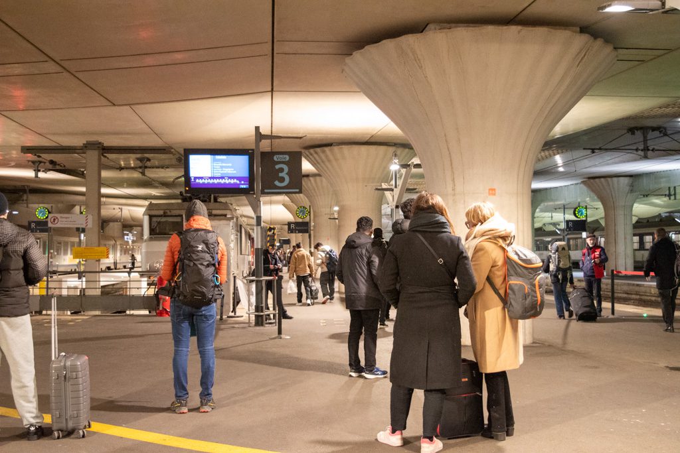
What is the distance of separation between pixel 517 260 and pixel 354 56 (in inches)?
230

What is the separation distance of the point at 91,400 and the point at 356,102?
29.1ft

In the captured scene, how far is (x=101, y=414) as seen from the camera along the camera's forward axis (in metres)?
5.63

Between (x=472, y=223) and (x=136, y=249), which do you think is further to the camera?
(x=136, y=249)

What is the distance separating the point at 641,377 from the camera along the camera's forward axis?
685cm

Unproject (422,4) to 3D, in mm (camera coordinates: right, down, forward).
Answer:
(1046, -2837, 7820)

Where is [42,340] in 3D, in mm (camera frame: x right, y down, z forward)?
(-5028, 1932, 10375)

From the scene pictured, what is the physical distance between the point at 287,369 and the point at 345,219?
13.3 metres

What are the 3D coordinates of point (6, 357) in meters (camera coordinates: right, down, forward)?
(-2.58, 1.01, 4.75)

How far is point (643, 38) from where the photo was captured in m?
9.27

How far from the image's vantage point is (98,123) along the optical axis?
1471 centimetres

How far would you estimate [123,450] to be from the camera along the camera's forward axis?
457 cm

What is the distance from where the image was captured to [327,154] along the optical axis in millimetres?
19406

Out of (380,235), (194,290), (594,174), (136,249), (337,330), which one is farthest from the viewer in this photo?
(136,249)

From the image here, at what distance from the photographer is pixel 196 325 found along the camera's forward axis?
5625 mm

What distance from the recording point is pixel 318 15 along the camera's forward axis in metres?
8.09

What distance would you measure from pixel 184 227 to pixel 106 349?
463 cm

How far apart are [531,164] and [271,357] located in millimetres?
4882

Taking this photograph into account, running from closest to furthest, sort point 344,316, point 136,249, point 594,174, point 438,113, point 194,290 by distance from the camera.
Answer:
point 194,290 < point 438,113 < point 344,316 < point 594,174 < point 136,249

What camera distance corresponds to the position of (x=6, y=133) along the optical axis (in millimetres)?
16047

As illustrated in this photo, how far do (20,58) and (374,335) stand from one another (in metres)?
7.16

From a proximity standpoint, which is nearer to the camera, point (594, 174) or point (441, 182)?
point (441, 182)

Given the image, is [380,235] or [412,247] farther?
[380,235]
